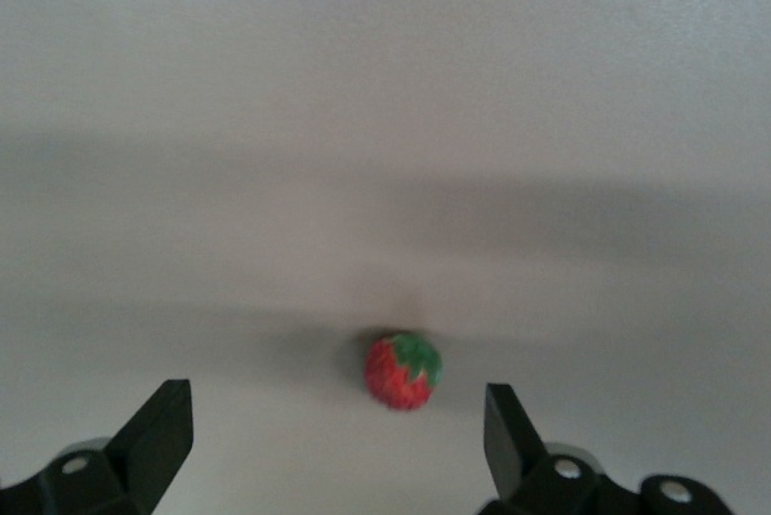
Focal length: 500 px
lateral delta fingertips to the strawberry
=> Right: 2.3 centimeters.
how far till the fingertips are even with the strawberry
=> 4.8 centimeters.
